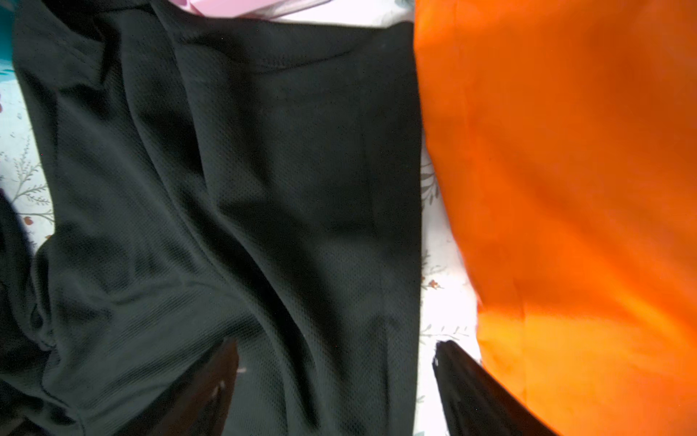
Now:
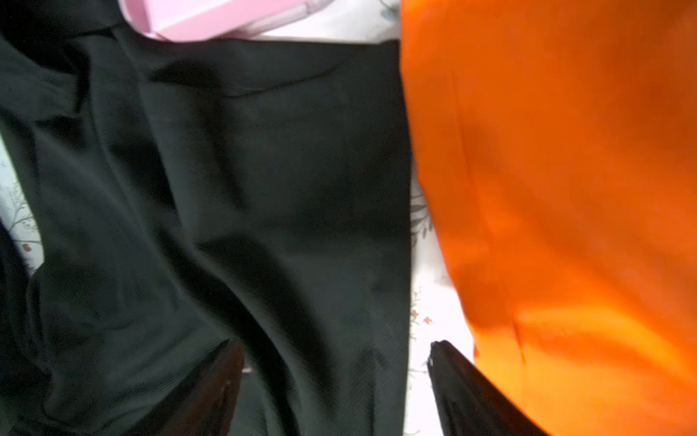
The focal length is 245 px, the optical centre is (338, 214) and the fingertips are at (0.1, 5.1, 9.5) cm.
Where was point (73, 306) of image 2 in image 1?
[83, 279]
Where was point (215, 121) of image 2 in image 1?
[242, 94]
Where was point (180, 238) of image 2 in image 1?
[205, 202]
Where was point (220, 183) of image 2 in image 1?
[245, 149]
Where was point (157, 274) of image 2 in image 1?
[174, 244]
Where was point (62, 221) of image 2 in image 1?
[77, 191]
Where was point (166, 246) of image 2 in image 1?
[190, 210]
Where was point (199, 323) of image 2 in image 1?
[214, 294]
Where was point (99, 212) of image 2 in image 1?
[117, 182]
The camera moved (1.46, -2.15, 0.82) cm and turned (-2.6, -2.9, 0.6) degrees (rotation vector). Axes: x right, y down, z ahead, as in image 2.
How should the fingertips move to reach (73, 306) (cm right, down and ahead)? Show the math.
In image 1: (83, 279)
Lens distortion: small
Corrected for the turn = (83, 279) rotated by (2.6, 2.9, -0.6) degrees = (111, 267)
Parallax in y = 267 − 306 = -39 px
Pixels from centre = 267 − 214 = 53 px
Depth = (focal length × move down − pixels from centre × move ahead) / parallax = (245 × (-2.15) − 53 × 0.82) / (-39) = (-526.75 − 43.46) / (-39) = -570.21 / (-39) = 14.6 cm
Right of the camera ≈ -15.9 cm
Down from the camera ≈ 5.2 cm
From the fingertips = (right, down, depth) − fingertips = (-15.9, 5.2, 14.6) − (0.1, 5.1, 9.5) = (-16.0, 0.1, 5.1) cm
Between the fingers? no
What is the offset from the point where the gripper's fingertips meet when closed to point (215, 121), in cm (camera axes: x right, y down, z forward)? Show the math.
In image 1: (242, 94)
Lens distortion: small, but non-square pixels can throw off triangulation
Estimated depth ≈ 11.3 cm
Right of the camera ≈ -5.7 cm
Down from the camera ≈ -4.0 cm
From the fingertips = (right, down, depth) − fingertips = (-5.7, -4.0, 11.3) − (0.1, 5.1, 9.5) = (-5.8, -9.1, 1.8) cm
Between the fingers? no
